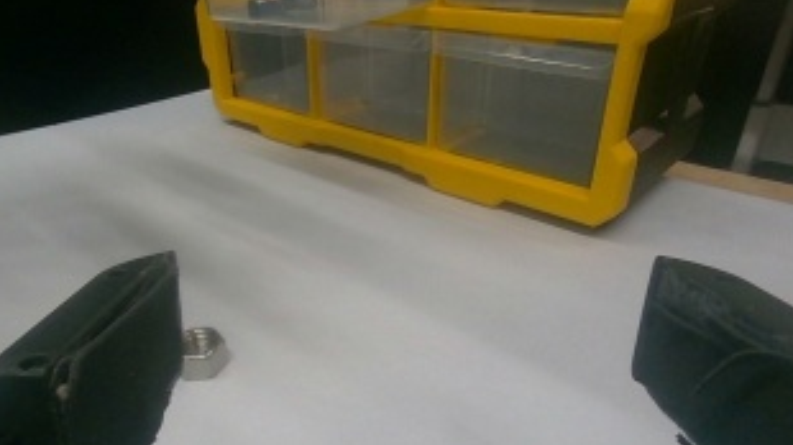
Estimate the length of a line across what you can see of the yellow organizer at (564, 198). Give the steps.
Real span ≈ 40.1 cm
Edge pixels: (211, 86), (694, 86)
Span in the image = 694 - 211 = 483 px
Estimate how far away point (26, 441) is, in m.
0.063
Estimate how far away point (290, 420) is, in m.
0.212
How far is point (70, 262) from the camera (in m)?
0.323
